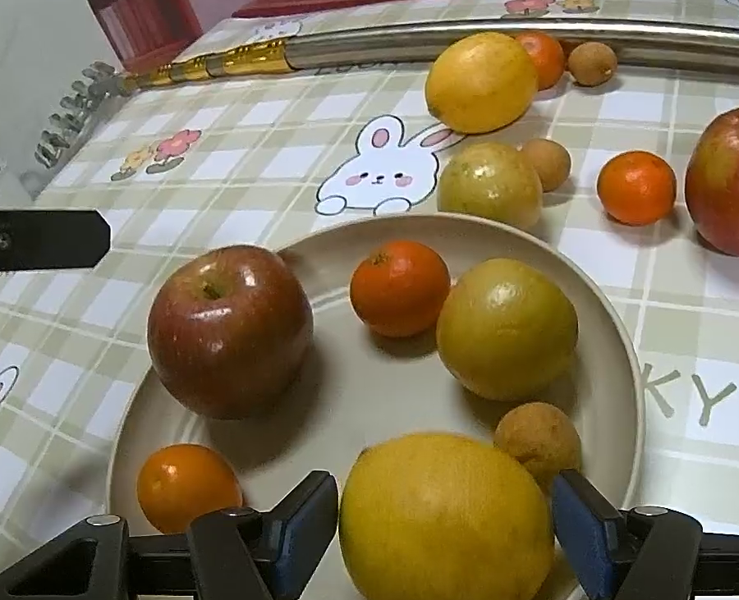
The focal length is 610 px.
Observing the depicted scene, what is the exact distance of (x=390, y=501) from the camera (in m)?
0.13

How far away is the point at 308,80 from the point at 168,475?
0.36 m

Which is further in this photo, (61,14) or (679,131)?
(61,14)

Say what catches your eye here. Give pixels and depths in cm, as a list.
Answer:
- large orange [447, 533]: 11.9 cm
- crowded plate [625, 373]: 18.3 cm

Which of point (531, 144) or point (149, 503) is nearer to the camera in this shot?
point (149, 503)

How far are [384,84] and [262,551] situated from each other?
1.239 ft

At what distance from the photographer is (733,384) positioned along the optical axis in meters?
0.19

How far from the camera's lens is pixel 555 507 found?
0.12m

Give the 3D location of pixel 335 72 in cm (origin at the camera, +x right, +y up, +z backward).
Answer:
(-3.0, 17.8, -46.1)

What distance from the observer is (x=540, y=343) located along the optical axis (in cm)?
19.0

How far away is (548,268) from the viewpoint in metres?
0.22

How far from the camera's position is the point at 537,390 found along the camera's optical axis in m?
0.20

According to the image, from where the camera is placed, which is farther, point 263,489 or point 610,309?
point 263,489

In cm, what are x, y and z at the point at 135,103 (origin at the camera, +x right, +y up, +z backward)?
(-24.3, 20.1, -57.9)

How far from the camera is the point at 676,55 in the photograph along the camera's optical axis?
0.32 meters

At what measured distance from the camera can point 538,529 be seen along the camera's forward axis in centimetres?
12.5

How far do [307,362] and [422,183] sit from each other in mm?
123

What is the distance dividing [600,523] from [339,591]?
0.12m
